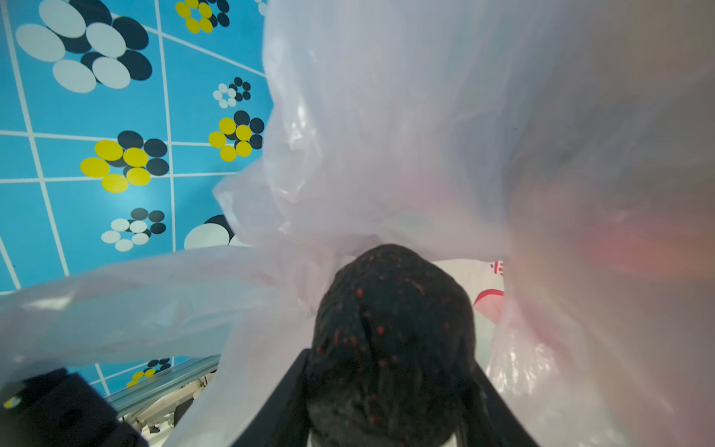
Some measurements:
Roughly how far is the point at (x=169, y=240) from the point at (x=116, y=398) in the actual scene in centimeters? Answer in JSON.
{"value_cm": 29.9}
Roughly how far is the point at (x=110, y=125) from the point at (x=143, y=61) in the actual scene in centimeters? Answer in JSON.
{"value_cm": 9.6}
Roughly how far is the point at (x=123, y=219) from the point at (x=100, y=221) in the actual scene in centimeters? Answer in JSON.
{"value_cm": 2.6}
Farther one, the point at (x=169, y=240) or the point at (x=110, y=125)? Answer in JSON.
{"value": "point at (x=169, y=240)"}
Figure out the depth difference between the point at (x=116, y=398) and the closer point at (x=108, y=239)
I need it in centimeters. Answer in JSON.
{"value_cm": 7.4}
Tell me the distance between the camera and the point at (x=100, y=221). I need it in centimeters. Answer in JSON.
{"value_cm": 38.0}
Report the depth value at the point at (x=143, y=61). I need it in centimeters. Answer in JSON.
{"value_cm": 34.9}
